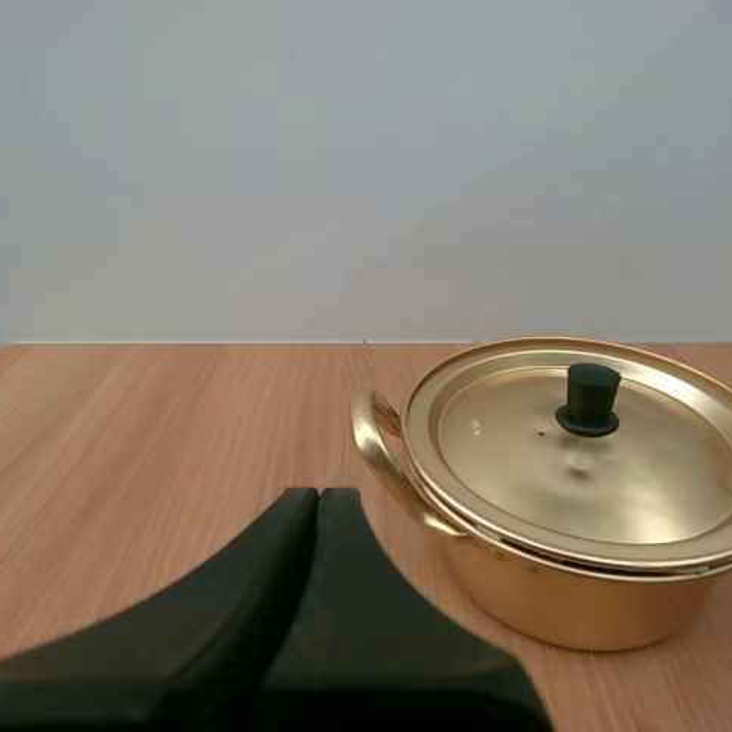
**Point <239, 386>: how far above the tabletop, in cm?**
0.0

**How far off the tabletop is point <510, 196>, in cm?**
12.1

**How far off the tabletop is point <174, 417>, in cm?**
0.0

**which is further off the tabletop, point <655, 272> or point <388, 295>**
point <655, 272>

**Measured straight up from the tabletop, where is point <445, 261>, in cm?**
7.0

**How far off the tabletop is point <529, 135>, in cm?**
16.5

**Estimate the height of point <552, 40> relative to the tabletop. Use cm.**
22.7

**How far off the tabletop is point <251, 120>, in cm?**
17.6

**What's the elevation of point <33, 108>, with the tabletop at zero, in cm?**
18.5

